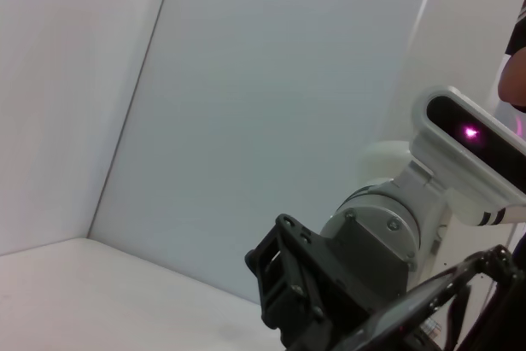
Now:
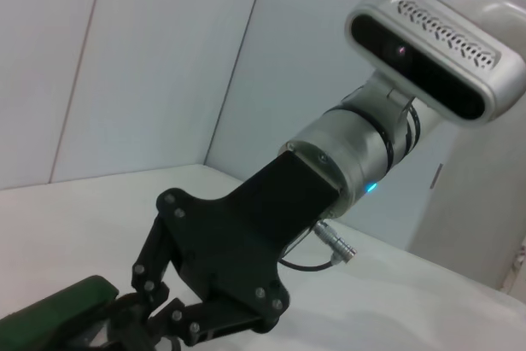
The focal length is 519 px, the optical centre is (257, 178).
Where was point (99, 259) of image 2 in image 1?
out of view
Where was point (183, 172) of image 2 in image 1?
[61, 249]
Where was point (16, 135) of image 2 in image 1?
out of view
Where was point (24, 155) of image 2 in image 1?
out of view
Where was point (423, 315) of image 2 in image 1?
out of view
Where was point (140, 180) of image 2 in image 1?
[5, 266]
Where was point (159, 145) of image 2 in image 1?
[31, 222]
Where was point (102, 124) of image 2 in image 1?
out of view
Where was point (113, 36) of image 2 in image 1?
out of view
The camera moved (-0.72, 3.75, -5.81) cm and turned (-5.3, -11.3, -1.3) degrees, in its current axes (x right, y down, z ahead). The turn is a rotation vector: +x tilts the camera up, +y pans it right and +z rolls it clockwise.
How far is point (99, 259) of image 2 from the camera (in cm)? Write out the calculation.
In image 1: out of view, so can't triangulate
Depth by eye ~ 48.5 cm
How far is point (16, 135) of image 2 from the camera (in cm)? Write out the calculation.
In image 1: out of view, so can't triangulate
Depth by eye ~ 54.0 cm
